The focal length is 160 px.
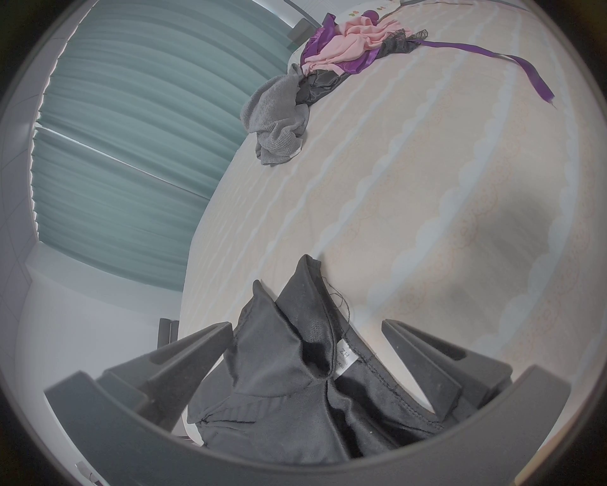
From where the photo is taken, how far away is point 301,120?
0.990 ft

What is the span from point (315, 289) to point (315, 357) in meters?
0.058

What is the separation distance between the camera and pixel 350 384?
95 mm

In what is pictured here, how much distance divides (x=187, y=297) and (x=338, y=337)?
0.944 meters

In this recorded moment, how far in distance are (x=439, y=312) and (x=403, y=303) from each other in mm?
25

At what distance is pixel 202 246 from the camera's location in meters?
0.775

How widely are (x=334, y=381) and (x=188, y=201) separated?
186.3 centimetres

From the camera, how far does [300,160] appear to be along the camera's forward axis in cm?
26.0

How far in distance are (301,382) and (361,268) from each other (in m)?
0.113

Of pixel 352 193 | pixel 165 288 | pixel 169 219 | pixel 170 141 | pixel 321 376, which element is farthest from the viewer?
pixel 165 288

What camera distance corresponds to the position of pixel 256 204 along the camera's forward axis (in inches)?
13.22

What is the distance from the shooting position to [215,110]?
101.6 cm

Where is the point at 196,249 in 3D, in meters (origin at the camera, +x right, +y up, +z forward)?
(-0.673, -0.039, 0.920)

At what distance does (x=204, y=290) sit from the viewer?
1.590 ft

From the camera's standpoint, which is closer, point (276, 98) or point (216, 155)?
point (276, 98)

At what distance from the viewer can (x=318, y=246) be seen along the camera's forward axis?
0.173m

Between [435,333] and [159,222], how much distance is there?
217.5cm

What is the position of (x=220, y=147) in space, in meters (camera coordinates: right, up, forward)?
(-0.738, 0.842, 1.228)

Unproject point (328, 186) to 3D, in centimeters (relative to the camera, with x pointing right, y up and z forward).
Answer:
(3.0, 6.9, 19.1)

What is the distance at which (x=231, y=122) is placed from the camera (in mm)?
1127

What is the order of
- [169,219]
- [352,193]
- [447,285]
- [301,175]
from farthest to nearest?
[169,219] > [301,175] > [352,193] > [447,285]

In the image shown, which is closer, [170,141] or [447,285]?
[447,285]

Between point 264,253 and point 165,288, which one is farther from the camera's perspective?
point 165,288
